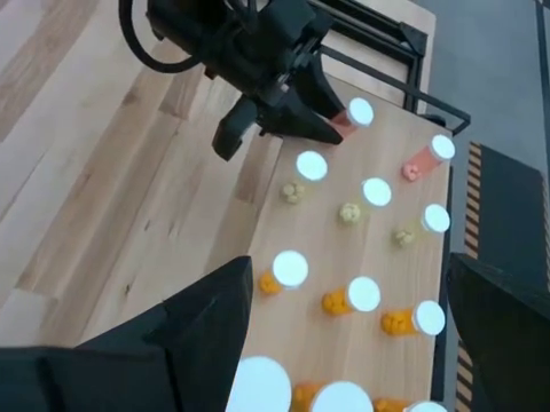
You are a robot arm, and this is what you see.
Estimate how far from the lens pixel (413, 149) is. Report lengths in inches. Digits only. 16.4
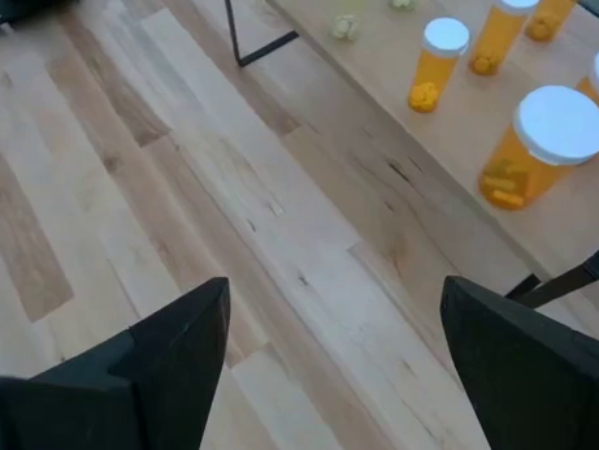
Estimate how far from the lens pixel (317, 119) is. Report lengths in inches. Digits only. 19.1
